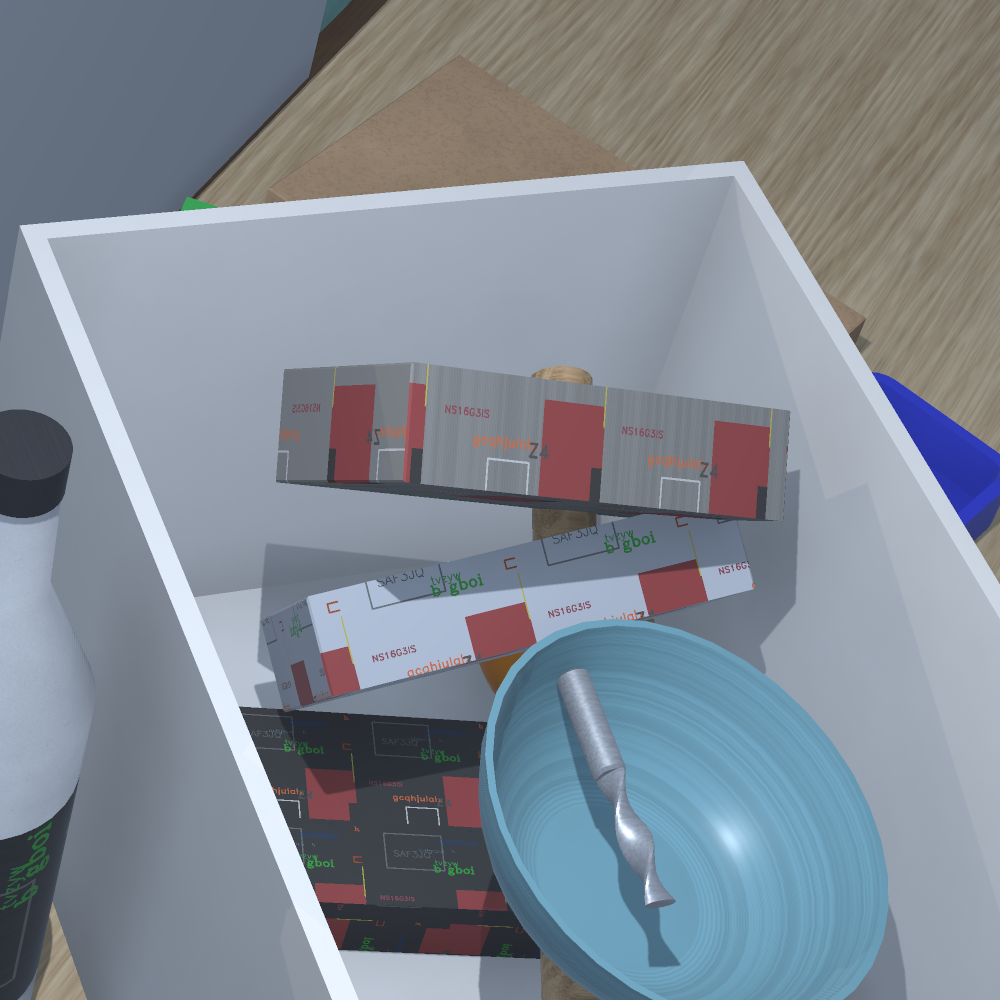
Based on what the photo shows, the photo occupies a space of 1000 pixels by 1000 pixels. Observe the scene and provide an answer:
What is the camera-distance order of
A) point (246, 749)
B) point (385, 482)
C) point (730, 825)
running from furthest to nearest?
point (730, 825), point (385, 482), point (246, 749)

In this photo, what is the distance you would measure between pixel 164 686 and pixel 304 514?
27.2cm

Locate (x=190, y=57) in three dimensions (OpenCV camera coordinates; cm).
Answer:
(-23.0, -32.9, 243.6)

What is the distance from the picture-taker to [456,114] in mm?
1585

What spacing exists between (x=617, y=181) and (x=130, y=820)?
32.3cm

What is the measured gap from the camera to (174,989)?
1.130 metres

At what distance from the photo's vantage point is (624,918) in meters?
1.186

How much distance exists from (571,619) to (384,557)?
191mm

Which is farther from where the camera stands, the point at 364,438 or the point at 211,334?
the point at 211,334

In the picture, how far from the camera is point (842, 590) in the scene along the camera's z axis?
1265 mm

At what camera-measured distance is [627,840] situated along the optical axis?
3.792ft

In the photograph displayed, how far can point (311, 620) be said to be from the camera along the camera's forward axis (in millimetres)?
1207

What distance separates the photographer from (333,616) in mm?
1208

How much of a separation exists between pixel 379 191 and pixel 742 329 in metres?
0.279

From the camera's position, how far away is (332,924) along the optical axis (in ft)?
4.122

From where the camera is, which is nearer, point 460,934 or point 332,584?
point 460,934

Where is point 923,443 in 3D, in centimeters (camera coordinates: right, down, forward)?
(19.8, -2.6, 153.4)
